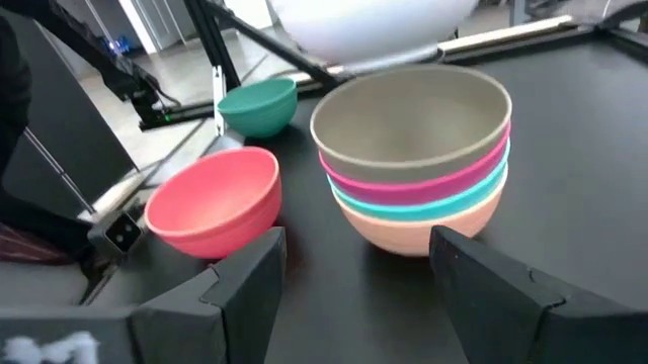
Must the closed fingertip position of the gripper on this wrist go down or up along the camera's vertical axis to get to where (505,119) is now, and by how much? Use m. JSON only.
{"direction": "up", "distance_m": 0.058}

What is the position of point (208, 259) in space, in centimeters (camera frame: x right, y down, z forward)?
(-12.8, 8.5, 36.2)

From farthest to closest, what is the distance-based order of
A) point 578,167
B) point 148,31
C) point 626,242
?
point 148,31
point 578,167
point 626,242

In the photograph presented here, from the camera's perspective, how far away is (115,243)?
1.279 ft

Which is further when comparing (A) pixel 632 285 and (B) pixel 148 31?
(B) pixel 148 31

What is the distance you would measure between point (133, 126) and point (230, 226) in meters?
3.541

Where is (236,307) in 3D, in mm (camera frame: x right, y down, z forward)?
(-17, 25, 64)

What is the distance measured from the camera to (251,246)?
88mm

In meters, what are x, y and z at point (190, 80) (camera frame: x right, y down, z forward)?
(-1.427, -1.094, 3.502)

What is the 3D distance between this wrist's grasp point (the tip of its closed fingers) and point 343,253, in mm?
219

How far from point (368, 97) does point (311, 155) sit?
0.625ft

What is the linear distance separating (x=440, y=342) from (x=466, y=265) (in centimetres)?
18.3

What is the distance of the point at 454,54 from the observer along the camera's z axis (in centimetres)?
63.9

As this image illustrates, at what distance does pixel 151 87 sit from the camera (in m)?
0.742

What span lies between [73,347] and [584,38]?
2.486ft

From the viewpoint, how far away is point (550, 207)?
0.985ft

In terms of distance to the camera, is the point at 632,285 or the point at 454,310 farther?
the point at 632,285

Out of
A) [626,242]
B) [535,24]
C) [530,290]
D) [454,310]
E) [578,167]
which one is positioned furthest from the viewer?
[535,24]

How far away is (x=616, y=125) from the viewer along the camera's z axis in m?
0.365

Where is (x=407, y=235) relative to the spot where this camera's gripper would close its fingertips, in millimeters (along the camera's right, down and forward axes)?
(49, 19, 125)

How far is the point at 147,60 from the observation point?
16.671 ft

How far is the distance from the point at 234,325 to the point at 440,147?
11.36 inches

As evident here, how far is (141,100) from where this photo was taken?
741 millimetres

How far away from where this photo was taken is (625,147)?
1.103 ft

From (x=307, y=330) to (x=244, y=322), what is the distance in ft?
0.712

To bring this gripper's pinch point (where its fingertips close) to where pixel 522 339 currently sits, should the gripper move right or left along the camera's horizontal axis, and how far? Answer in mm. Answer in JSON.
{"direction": "right", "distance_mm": 28}
